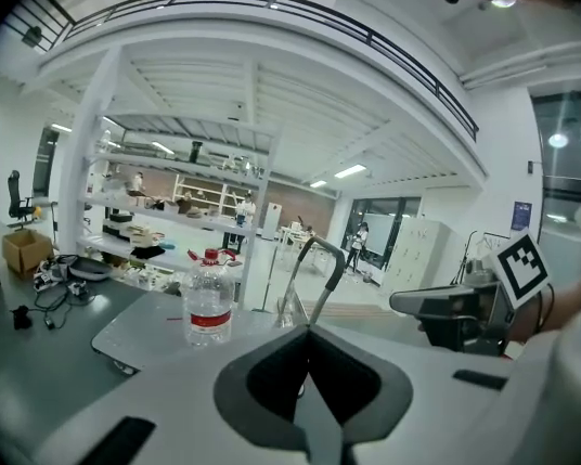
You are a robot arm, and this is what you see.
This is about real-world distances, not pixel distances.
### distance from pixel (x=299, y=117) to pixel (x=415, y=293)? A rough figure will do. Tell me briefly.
I'd say 3.1 meters.

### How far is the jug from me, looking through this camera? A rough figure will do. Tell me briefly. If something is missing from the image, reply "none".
Its depth is about 0.6 meters.

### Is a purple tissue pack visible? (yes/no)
No

